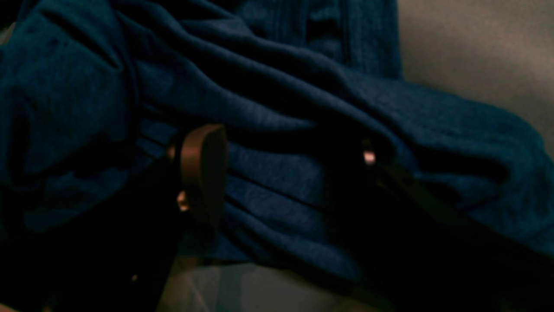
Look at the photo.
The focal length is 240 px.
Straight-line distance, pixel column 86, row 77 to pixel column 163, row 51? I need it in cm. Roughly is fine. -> That's roughly 4 centimetres.
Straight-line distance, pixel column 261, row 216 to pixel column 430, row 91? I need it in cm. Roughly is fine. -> That's roughly 9 centimetres.
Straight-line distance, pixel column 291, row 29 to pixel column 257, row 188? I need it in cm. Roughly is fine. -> That's roughly 8 centimetres.
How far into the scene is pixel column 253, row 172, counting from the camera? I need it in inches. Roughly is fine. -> It's roughly 4 inches from the lens.
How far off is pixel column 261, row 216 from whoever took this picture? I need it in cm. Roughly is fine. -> Close to 11 centimetres.
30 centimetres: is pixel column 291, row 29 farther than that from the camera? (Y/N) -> N.
